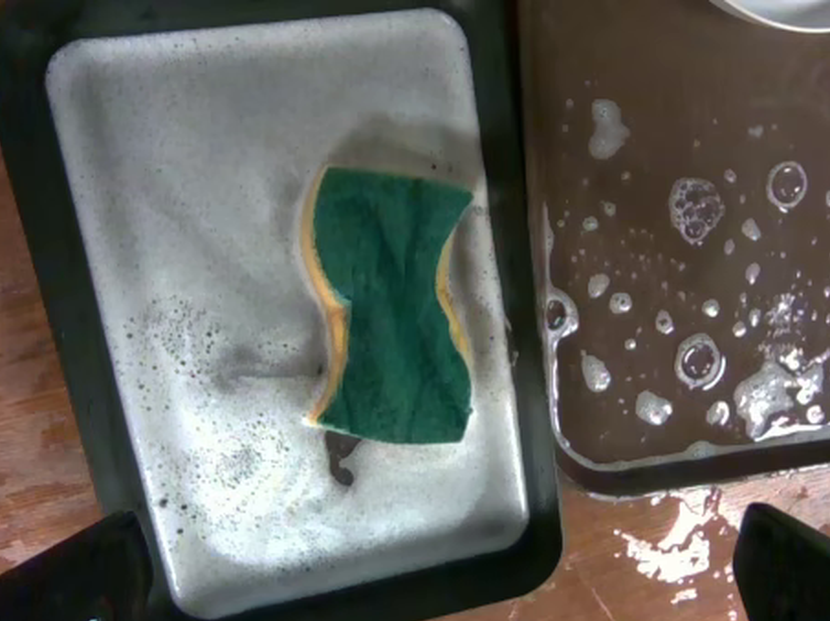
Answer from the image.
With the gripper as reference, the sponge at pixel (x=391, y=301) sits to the left.
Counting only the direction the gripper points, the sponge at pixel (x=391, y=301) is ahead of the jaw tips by 17.4 cm.
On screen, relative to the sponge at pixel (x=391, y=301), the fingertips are lower.
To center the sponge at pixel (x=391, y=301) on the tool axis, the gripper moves 2.5 cm left and 3.3 cm down.
